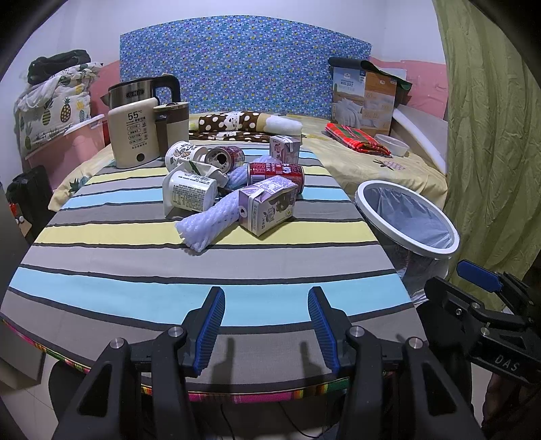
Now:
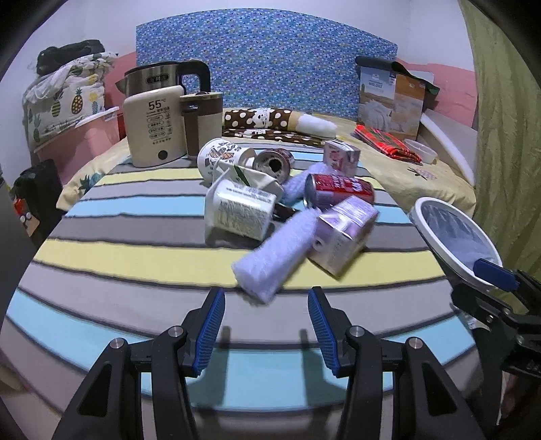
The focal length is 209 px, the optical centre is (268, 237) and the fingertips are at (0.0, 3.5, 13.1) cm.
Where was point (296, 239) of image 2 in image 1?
[223, 207]
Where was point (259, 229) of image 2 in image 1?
[201, 204]
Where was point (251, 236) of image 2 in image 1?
[197, 210]
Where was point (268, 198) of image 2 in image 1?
[207, 181]
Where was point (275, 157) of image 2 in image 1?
[221, 153]
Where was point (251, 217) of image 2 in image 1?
[195, 195]
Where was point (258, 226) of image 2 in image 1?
[200, 202]
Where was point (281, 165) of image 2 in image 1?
[226, 158]
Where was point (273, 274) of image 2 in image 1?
[204, 231]
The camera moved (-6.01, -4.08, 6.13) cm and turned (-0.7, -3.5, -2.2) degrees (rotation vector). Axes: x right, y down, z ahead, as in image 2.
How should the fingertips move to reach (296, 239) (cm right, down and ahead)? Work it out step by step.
Same point in image 1: (223, 207)
Lens distortion: small
With the camera's turn undone = (223, 207) rotated by (0.7, 3.5, 2.2) degrees = (237, 203)
Disparity in x = 237 - 296 = -59 px
Pixels from centre = 237 - 268 = -31 px
Depth = (focal length * move right - pixels from centre * move ahead) / disparity = (209 * (-6.01) - (-31) * 6.13) / (-59) = (-1256.09 - (-190.03)) / (-59) = -1066.06 / (-59) = 18.1 cm
Right of the camera = (x - centre x) * depth / focal length = (296 - 268) * 18.1 / 209 = 2.4 cm
Down from the camera = (y - centre y) * depth / focal length = (239 - 237) * 18.1 / 209 = 0.2 cm
From the fingertips = (right, down, depth) - fingertips = (2.4, 0.2, 18.1) - (0.0, 3.5, 13.1) = (2.4, -3.3, 5.0) cm
Between the fingers? no
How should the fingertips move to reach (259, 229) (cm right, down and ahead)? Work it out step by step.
Same point in image 1: (201, 204)
Lens distortion: too large to triangulate
Estimated depth ~ 19.8 cm
Right of the camera = (x - centre x) * depth / focal length = (259 - 268) * 19.8 / 209 = -0.9 cm
Down from the camera = (y - centre y) * depth / focal length = (229 - 237) * 19.8 / 209 = -0.8 cm
From the fingertips = (right, down, depth) - fingertips = (-0.9, -0.8, 19.8) - (0.0, 3.5, 13.1) = (-0.9, -4.3, 6.7) cm
Between the fingers? no
